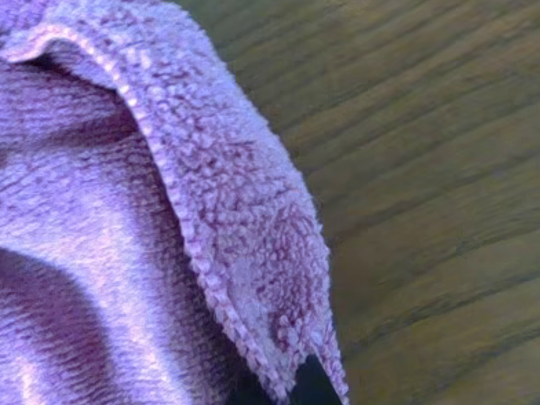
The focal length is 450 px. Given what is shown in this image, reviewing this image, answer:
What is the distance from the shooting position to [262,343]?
0.264 ft

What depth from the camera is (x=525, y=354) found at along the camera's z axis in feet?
0.31

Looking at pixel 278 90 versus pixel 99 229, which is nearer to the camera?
pixel 99 229

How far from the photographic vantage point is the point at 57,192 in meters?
0.10

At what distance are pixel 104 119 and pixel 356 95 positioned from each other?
60 mm

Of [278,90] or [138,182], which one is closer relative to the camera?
[138,182]

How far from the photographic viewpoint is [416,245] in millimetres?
104

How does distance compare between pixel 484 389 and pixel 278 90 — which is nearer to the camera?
pixel 484 389

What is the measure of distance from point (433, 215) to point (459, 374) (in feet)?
0.12

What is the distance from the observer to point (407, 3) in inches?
4.37

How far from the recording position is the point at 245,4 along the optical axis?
0.402 ft

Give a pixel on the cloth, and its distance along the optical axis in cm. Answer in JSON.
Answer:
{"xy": [46, 221], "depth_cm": 9.8}

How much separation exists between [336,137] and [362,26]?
2.9cm

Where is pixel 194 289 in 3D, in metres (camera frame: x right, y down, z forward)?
(-0.016, 0.019, 0.095)

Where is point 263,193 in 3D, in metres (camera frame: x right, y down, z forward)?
(-0.001, -0.002, 0.092)

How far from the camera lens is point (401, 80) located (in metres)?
0.11

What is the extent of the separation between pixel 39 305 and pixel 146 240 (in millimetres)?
36

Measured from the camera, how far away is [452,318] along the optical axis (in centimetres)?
10.0
